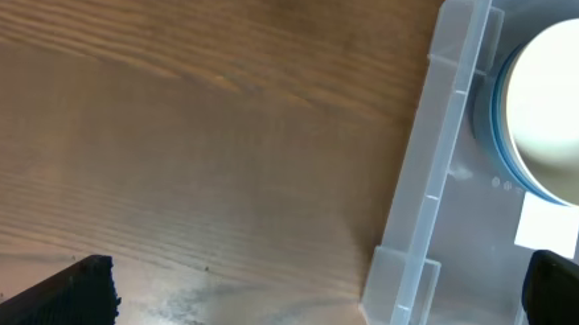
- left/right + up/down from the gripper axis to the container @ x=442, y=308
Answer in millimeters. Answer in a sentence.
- In the end effector's frame, pointing the fingers straight at the container @ x=442, y=308 calls for a shift of 140 mm right and 299 mm down.
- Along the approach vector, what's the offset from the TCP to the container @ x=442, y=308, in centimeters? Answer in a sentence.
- The axial distance from the jaws to the container @ x=442, y=308 is 24.7 cm.
